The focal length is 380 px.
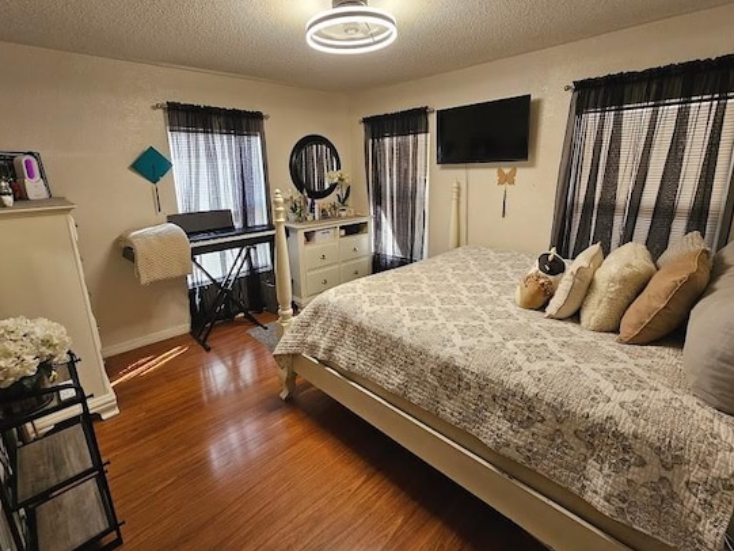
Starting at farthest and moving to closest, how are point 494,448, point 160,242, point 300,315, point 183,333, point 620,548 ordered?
point 183,333, point 160,242, point 300,315, point 494,448, point 620,548

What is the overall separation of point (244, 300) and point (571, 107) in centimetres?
336

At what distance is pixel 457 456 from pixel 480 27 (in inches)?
99.5

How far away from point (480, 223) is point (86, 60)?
3418 millimetres

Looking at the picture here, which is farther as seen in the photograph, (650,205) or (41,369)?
(650,205)

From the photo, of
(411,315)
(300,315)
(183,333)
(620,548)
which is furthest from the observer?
(183,333)

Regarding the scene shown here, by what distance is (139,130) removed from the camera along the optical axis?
301 cm

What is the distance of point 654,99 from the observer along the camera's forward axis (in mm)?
2488

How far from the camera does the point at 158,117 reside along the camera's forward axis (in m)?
3.08

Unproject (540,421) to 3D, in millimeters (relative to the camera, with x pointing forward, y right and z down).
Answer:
(1314, 590, 495)

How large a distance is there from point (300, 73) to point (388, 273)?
213 cm

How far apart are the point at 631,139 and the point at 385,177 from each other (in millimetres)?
2276

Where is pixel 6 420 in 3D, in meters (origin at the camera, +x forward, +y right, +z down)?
(1.25, -1.20, 0.48)

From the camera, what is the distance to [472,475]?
1546 mm

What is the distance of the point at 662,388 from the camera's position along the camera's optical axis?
1.25 m

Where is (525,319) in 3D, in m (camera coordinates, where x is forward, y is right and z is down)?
(1.89, 0.78, 0.22)

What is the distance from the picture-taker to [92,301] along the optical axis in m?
2.99

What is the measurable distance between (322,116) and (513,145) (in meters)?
2.16

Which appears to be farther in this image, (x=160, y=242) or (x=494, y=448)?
(x=160, y=242)

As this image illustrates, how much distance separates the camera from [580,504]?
1.26 m

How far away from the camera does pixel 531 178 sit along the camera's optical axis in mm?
3217

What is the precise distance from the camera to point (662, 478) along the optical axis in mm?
1087

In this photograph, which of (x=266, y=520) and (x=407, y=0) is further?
(x=407, y=0)
